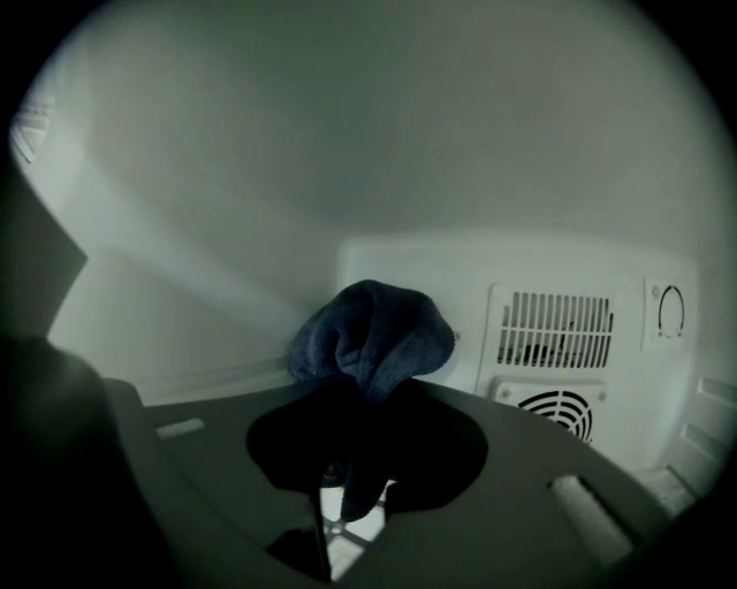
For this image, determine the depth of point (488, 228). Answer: ~9.3 cm
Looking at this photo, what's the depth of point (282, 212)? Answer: ~9.1 cm
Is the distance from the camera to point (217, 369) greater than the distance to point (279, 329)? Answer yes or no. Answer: no
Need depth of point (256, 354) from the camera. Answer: ~8.9 cm
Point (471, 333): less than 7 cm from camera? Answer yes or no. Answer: no
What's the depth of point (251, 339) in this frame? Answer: ~8.7 cm
